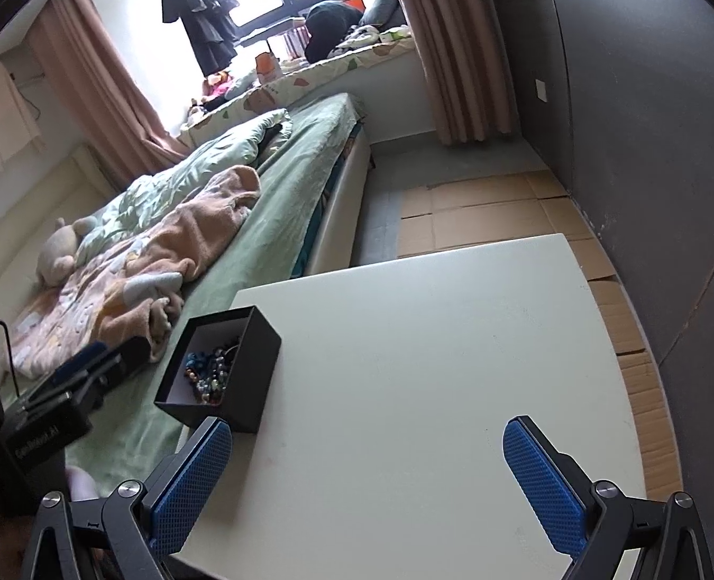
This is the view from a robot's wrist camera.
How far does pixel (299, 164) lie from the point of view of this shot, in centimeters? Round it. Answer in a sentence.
The camera sees pixel (299, 164) at a depth of 81 centimeters.
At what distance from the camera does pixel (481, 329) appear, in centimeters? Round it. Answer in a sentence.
The distance between the lens and pixel (481, 329) is 27 centimeters.
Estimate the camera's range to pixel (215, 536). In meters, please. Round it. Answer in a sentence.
Pixel (215, 536) has a depth from the camera of 0.21 meters.
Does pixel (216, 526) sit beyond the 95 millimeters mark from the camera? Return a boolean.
True
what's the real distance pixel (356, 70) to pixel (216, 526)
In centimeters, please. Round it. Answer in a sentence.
The segment joining pixel (356, 70) and pixel (216, 526) has a length of 180 centimeters.
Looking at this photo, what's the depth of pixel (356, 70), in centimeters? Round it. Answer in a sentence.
Pixel (356, 70) appears at a camera distance of 140 centimeters.
